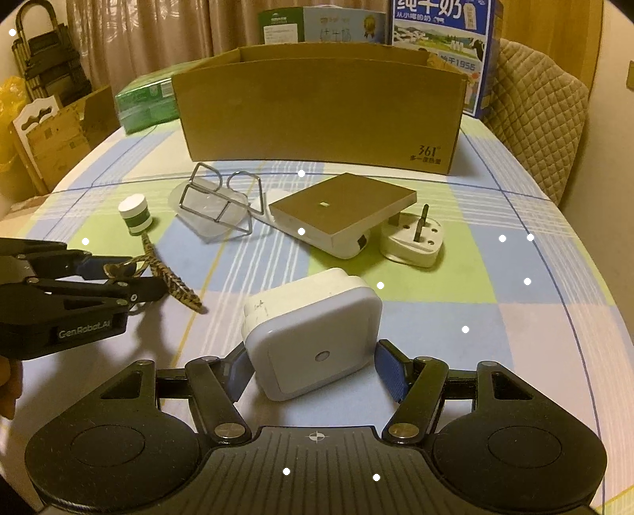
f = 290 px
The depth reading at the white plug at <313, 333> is 0.110 m.
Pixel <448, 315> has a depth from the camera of 0.190 m.
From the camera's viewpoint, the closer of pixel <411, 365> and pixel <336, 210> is pixel <411, 365>.
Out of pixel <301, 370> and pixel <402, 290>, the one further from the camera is pixel <402, 290>.
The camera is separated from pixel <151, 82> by 0.426 m.
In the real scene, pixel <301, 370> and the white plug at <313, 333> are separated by 0.022 m, point to point.
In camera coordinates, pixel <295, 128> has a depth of 0.304 m.
